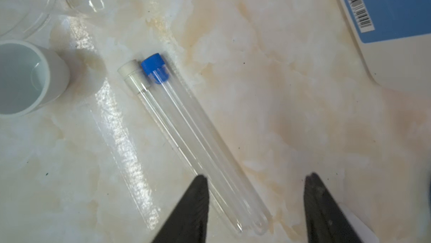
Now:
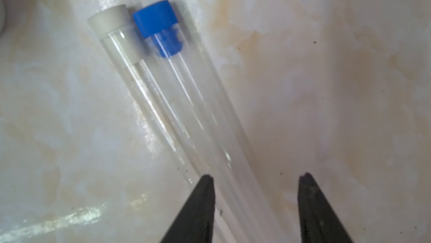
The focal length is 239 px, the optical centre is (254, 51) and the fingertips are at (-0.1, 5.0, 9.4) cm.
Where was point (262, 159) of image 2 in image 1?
[226, 139]
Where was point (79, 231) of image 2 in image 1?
[112, 211]
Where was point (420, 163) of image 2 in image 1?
[326, 127]
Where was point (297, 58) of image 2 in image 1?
[235, 73]
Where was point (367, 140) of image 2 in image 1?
[289, 117]
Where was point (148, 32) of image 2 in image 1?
[149, 71]
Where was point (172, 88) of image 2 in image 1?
[166, 102]
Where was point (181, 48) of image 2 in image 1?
[168, 78]
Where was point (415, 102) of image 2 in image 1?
[312, 88]
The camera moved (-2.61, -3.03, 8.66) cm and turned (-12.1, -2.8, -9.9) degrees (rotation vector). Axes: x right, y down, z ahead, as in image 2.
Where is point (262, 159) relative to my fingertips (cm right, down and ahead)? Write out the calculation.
In image 1: (226, 139)
Lens distortion: small
With the camera's turn undone = (226, 139) rotated by (12.1, 2.8, 9.9) degrees = (229, 80)
Parallax in y = 80 - 159 = -79 px
Pixels from centre = 80 - 51 = 29 px
Depth = (focal length * move down - pixels from centre * move ahead) / parallax = (239 * (-3.03) - 29 * 8.66) / (-79) = (-724.17 - 251.14) / (-79) = -975.31 / (-79) = 12.3 cm
Right of the camera ≈ 0.4 cm
Down from the camera ≈ 5.2 cm
Offset = (right, down, depth) - fingertips = (0.4, 5.2, 12.3) - (-0.1, 5.0, 9.4) = (0.5, 0.2, 2.9) cm
Would the fingertips close on that exact spot? no
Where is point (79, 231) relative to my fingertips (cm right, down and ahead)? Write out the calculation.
In image 1: (112, 211)
Lens distortion: small
With the camera's turn undone = (112, 211) rotated by (12.1, 2.8, 9.9) degrees = (122, 122)
Parallax in y = 122 - 231 = -109 px
Pixels from centre = 122 - 51 = 71 px
Depth = (focal length * move down - pixels from centre * move ahead) / parallax = (239 * (-3.03) - 71 * 8.66) / (-109) = (-724.17 - 614.86) / (-109) = -1339.03 / (-109) = 12.3 cm
Right of the camera ≈ -9.1 cm
Down from the camera ≈ 8.6 cm
Offset = (right, down, depth) - fingertips = (-9.1, 8.6, 12.3) - (-0.1, 5.0, 9.4) = (-9.0, 3.6, 2.9) cm
Would the fingertips close on that exact spot? no
